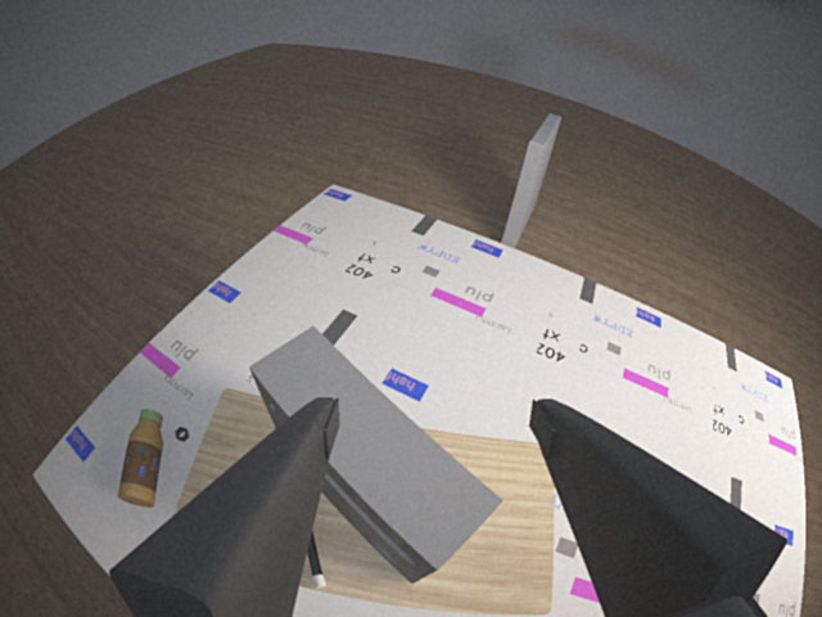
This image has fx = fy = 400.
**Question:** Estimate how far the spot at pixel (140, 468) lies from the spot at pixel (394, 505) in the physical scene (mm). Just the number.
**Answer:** 308

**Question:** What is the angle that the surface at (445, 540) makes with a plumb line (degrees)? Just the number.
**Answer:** 90

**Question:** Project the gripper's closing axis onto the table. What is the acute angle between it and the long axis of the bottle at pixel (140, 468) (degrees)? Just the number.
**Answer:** 83

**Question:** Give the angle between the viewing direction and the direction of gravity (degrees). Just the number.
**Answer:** 42

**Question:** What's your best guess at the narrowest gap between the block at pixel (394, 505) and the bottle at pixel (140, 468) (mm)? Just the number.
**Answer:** 152

